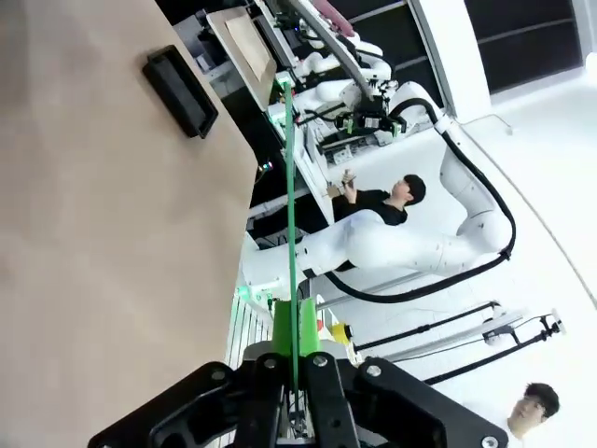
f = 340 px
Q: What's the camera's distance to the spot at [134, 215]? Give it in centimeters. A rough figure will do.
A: 40 centimeters
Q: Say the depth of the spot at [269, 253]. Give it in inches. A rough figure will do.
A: 36 inches
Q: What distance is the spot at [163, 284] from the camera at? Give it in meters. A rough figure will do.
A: 0.40 meters
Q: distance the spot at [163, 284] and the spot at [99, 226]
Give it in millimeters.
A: 114 millimeters
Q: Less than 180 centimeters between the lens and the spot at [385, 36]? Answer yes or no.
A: no
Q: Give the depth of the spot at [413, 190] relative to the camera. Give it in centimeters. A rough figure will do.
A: 243 centimeters
